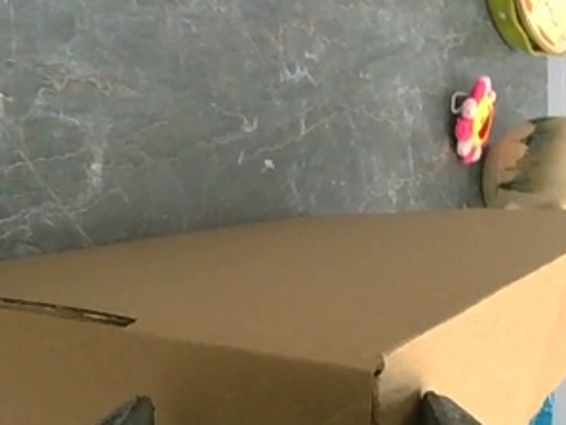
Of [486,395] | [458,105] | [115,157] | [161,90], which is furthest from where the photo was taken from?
[458,105]

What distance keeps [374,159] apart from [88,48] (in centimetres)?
23.5

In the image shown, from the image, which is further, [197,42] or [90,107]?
[197,42]

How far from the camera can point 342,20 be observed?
18.60 inches

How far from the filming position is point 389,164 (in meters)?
0.517

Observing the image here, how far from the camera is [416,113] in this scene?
552 millimetres

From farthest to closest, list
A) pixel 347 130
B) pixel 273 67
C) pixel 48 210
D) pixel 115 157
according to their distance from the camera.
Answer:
pixel 347 130 → pixel 273 67 → pixel 115 157 → pixel 48 210

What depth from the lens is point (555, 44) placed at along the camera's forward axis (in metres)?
0.719

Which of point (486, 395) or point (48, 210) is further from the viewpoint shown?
point (48, 210)

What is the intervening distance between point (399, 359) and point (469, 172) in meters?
0.527

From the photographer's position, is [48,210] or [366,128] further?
[366,128]

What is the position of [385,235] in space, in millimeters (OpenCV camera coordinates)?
(40, 9, 290)

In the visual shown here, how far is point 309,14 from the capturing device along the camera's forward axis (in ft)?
1.452

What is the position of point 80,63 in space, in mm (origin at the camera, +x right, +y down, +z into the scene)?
(-80, -58, 308)

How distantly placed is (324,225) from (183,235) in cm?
6.3

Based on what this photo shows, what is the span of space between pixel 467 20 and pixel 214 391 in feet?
1.822

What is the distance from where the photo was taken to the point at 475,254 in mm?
230

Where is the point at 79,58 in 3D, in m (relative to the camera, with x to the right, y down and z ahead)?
(-0.081, -0.060, 0.307)

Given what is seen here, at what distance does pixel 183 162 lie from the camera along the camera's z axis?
1.157 ft

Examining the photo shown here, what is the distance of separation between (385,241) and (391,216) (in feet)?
0.299

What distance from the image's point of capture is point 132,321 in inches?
6.32

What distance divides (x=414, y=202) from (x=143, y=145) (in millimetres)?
265

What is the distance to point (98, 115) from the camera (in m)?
0.313
